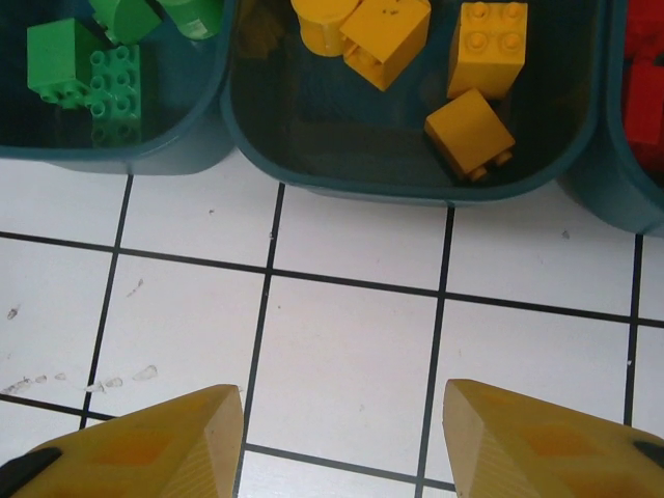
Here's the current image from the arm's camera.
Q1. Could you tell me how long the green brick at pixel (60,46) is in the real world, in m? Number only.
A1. 0.050

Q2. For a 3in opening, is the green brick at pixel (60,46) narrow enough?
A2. Yes

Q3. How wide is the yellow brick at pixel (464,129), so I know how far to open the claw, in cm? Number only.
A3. 3.4

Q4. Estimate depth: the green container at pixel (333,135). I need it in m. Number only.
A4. 0.242

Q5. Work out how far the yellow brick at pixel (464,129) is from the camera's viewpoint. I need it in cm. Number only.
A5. 21.8

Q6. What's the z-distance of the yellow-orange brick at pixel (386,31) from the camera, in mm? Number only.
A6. 212

